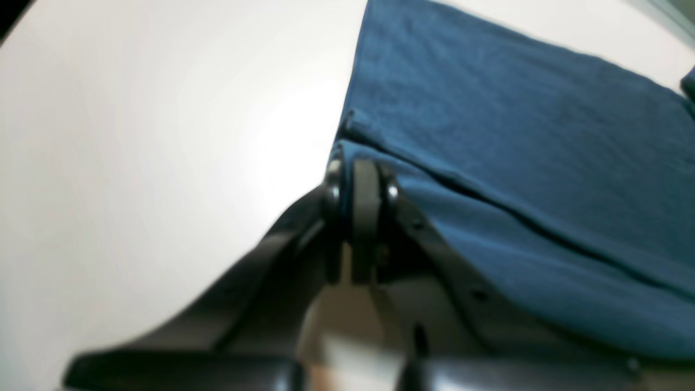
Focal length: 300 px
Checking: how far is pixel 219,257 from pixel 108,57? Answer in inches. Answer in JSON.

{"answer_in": 7.4}

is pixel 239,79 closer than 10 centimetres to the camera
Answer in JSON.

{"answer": false}

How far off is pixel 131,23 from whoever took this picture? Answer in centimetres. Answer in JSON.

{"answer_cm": 24.3}

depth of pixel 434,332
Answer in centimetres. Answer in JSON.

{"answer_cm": 6.9}

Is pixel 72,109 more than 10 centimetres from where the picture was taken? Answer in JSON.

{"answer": true}

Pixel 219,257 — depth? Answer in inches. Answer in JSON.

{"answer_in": 7.3}

